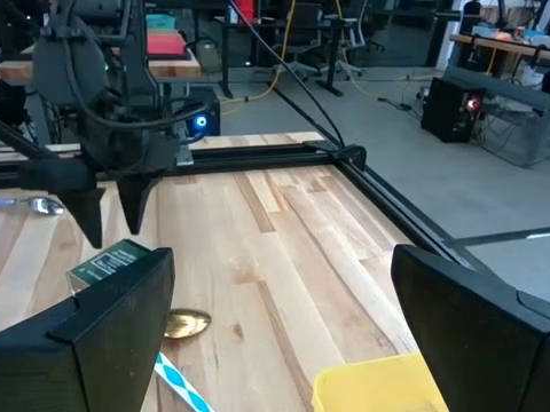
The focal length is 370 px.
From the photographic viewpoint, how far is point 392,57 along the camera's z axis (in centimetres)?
549.3

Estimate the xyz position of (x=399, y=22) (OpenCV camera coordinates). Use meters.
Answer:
(1.733, -2.570, 5.266)

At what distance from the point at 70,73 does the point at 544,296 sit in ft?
6.882

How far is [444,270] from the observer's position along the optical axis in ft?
0.305

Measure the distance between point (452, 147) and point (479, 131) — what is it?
342mm

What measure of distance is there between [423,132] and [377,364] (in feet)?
12.258

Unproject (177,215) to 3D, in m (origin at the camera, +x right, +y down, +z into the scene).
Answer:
(-0.148, 0.015, 0.558)

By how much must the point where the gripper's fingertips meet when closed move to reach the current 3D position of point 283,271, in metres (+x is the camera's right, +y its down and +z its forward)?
(0.005, 0.064, 0.359)

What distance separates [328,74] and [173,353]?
4952mm

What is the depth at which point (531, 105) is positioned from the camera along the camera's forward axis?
2969 millimetres

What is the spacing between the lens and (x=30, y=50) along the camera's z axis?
4.987 feet

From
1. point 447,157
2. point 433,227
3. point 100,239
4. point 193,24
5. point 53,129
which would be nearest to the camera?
point 100,239

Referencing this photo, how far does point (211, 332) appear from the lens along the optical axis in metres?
0.379

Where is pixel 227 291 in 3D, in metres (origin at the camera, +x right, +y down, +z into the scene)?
(-0.056, 0.099, 0.431)

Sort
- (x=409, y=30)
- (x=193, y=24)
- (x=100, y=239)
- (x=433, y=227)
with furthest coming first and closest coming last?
(x=409, y=30) > (x=193, y=24) > (x=433, y=227) > (x=100, y=239)

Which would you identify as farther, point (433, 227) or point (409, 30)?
point (409, 30)

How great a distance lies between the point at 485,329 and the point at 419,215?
238.4 cm

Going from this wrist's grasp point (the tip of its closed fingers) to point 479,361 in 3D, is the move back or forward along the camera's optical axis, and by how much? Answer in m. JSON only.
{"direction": "back", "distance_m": 0.029}

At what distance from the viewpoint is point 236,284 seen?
0.442m

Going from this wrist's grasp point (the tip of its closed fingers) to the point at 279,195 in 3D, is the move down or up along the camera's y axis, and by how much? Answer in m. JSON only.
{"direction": "up", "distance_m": 0.036}

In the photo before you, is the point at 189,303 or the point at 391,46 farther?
the point at 391,46

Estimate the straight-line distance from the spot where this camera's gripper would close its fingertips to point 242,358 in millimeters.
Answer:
280

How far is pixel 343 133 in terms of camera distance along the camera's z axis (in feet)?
11.487

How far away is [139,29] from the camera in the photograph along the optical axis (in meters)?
0.382

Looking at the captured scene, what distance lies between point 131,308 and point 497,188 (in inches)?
122.10

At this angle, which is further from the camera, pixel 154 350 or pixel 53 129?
pixel 53 129

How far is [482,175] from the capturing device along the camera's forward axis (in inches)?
113.38
